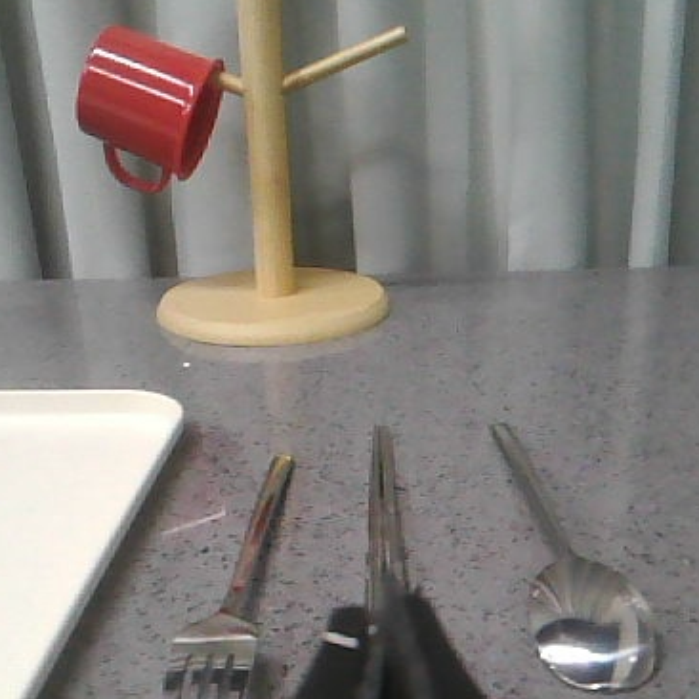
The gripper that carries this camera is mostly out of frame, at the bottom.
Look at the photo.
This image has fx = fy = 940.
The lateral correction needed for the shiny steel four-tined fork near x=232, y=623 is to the left.
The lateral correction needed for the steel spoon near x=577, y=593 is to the right.
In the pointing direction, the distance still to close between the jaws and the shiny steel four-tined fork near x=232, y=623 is 13.4 centimeters.
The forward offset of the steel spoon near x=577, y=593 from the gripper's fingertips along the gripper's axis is 15.6 centimeters.
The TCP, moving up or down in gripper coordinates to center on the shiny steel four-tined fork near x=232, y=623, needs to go 7.9 centimeters down.
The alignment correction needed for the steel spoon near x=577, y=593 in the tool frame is 6.0 centimeters right and 8.2 centimeters down.
